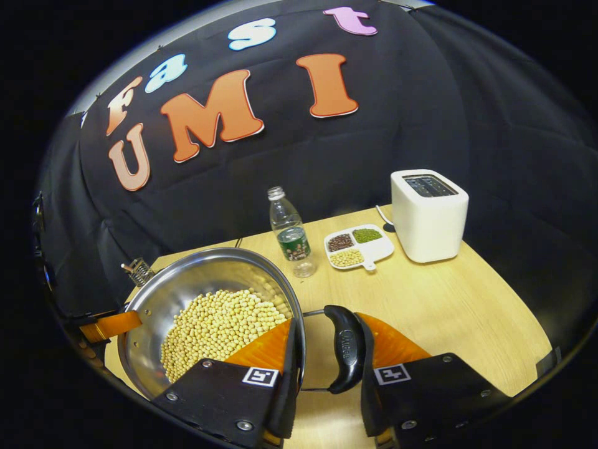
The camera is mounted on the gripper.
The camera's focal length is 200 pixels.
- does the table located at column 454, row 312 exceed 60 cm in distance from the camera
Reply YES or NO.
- NO
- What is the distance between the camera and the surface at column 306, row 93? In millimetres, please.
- 533 mm
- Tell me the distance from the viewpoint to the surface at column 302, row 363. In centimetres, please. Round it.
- 9 cm
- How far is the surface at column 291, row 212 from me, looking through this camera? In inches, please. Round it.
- 15 in
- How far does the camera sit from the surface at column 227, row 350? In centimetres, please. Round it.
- 17 cm
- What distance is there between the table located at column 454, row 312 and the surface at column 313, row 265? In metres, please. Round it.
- 0.32 m
